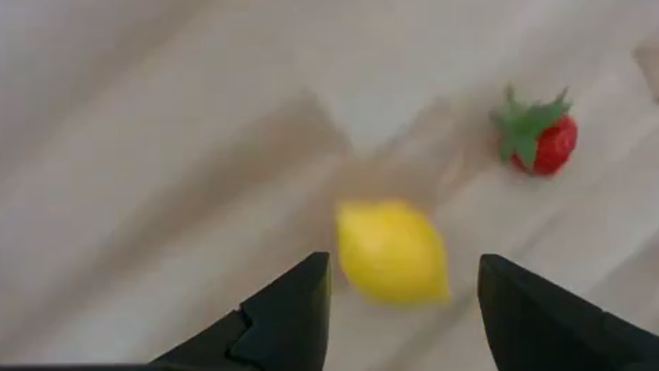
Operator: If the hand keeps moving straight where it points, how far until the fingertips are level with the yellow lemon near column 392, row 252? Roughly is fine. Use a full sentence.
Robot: The remaining forward travel before the fingers are even with the yellow lemon near column 392, row 252 is 81 millimeters.
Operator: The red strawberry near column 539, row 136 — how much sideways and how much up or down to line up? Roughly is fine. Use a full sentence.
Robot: Aligning the claw with the red strawberry near column 539, row 136 in the gripper's own frame takes 72 millimeters to the right and 8 millimeters up.
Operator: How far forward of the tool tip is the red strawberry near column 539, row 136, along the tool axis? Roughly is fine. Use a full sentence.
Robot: In the gripper's forward direction, the gap from the tips to the red strawberry near column 539, row 136 measures 114 millimeters.
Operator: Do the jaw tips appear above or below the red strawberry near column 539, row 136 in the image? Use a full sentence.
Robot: In the image, the jaw tips are below the red strawberry near column 539, row 136.
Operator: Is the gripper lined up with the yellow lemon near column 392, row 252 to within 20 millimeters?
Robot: no
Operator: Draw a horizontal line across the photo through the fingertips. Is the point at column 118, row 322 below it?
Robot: Yes.
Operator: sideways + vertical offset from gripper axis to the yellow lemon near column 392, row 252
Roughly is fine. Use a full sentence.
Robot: To line the gripper up with the yellow lemon near column 392, row 252 in its own frame, it should move 2 millimeters to the right and 37 millimeters down.
